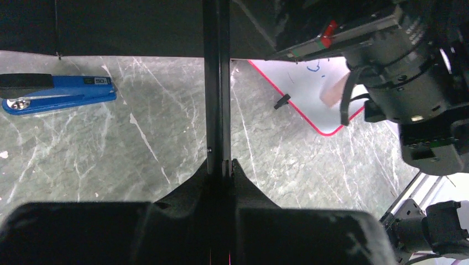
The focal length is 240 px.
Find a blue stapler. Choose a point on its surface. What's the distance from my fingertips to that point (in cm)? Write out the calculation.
Where the fingertips would meet: at (224, 162), depth ~ 14.9 cm
Blue stapler: at (35, 93), depth ~ 33.8 cm
Ahead = object depth - fingertip depth = 33.8 - 14.9 = 18.9 cm
Right of the fingertips ~ -27.9 cm
Down from the fingertips ~ -7.5 cm
Total distance = sqrt(ahead**2 + right**2 + down**2) = sqrt(18.9**2 + (-27.9)**2 + (-7.5)**2) = 34.5 cm
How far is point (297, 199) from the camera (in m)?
0.47
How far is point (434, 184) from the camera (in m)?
0.63
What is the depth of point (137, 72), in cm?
46.3
